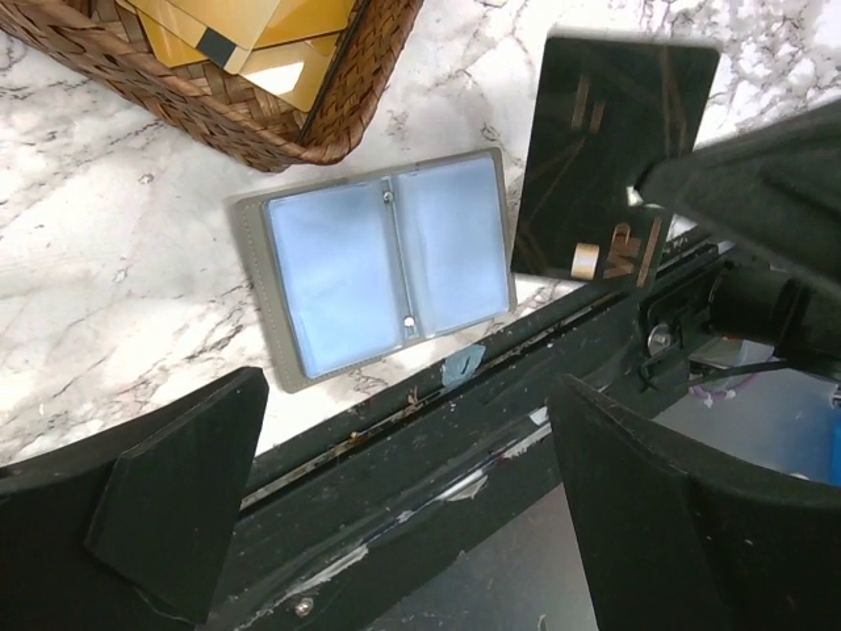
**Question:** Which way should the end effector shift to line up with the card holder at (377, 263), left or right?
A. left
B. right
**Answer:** A

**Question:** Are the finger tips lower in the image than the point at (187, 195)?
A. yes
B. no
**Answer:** A

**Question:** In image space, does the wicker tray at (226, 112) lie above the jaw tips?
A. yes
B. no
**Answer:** A

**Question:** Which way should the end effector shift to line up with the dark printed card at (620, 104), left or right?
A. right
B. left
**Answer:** A

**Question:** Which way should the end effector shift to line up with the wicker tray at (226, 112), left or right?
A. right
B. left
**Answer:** B

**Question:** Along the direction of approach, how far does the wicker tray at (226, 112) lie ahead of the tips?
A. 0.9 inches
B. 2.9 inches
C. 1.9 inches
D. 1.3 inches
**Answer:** B

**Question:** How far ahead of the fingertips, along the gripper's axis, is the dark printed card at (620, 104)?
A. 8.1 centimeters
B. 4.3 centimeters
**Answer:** A

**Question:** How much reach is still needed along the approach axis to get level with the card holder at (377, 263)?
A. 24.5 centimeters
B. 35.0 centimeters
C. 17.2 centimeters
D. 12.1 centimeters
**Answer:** D

